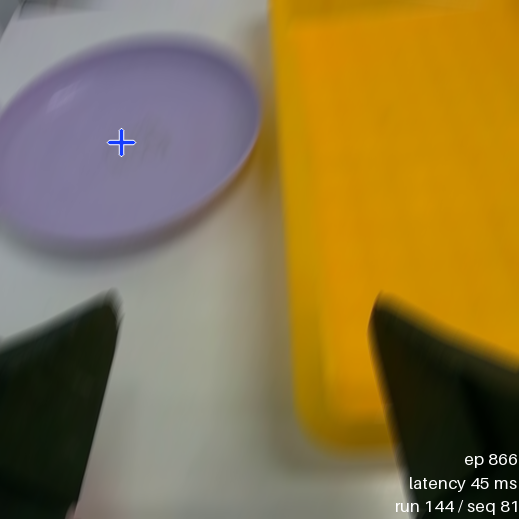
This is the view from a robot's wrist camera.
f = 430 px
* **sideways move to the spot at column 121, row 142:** left: 10.2 cm
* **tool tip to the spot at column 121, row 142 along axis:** 19.8 cm
